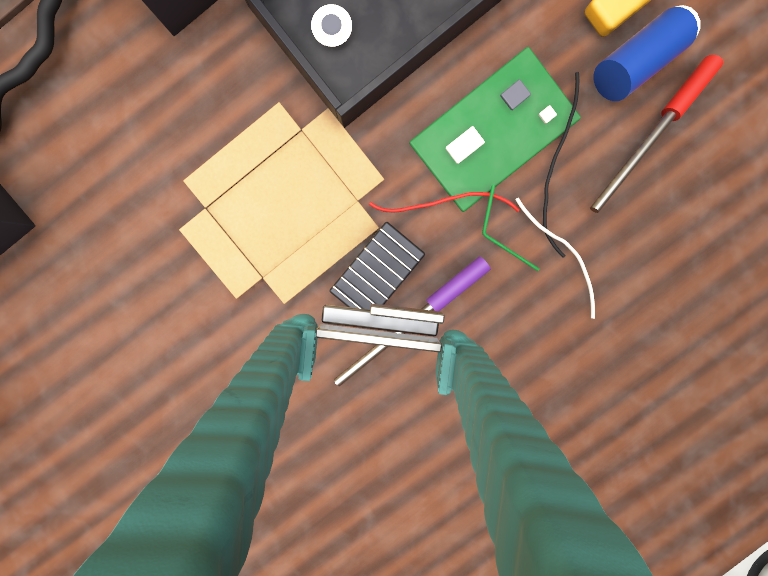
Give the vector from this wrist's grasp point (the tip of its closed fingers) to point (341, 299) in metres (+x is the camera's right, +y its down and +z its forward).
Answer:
(-0.055, -0.036, 0.215)

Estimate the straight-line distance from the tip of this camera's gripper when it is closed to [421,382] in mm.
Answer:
274

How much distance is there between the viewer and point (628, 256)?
0.544 m

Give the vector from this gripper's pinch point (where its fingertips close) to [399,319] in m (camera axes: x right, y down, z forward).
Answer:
(0.019, -0.026, 0.007)

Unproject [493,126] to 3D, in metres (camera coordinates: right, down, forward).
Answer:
(0.158, -0.233, 0.523)

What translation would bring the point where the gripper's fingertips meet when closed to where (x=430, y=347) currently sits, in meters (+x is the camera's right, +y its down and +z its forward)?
(0.042, -0.006, -0.015)

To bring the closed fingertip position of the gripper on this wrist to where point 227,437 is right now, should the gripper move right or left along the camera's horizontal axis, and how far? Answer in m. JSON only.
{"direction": "left", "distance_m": 0.040}

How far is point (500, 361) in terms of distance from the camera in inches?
21.63

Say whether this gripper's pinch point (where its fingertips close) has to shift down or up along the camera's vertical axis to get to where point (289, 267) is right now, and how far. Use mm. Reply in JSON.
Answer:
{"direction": "up", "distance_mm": 83}

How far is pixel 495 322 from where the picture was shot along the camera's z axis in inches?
21.51

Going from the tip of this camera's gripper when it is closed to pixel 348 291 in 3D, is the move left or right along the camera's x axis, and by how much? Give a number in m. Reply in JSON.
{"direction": "left", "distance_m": 0.045}

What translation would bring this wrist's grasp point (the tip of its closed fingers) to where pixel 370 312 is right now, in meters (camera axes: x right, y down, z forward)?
(-0.005, -0.033, -0.011)

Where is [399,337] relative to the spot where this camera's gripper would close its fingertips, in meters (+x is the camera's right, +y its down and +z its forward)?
(0.018, -0.014, -0.013)

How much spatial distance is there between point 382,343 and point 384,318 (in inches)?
1.13

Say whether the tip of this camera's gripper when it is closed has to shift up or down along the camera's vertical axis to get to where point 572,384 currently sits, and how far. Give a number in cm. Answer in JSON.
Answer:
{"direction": "down", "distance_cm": 9.5}

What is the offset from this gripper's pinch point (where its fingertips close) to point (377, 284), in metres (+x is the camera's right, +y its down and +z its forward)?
(-0.004, -0.058, 0.215)

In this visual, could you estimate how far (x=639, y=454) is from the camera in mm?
560

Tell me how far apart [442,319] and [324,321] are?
0.098 m

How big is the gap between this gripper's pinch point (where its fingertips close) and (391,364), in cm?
25.8

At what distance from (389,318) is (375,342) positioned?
0.030m
